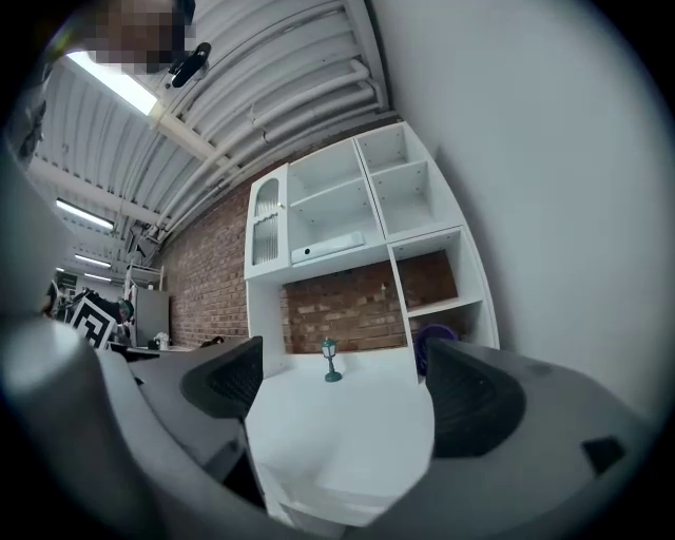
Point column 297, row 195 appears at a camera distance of 92.0 centimeters.
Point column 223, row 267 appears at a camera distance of 142.6 centimeters.
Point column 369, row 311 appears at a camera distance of 85.4 centimeters.
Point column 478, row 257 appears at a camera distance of 44.9 centimeters.
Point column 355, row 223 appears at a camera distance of 91.1 centimeters.
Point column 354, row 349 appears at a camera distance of 82.8 centimeters.
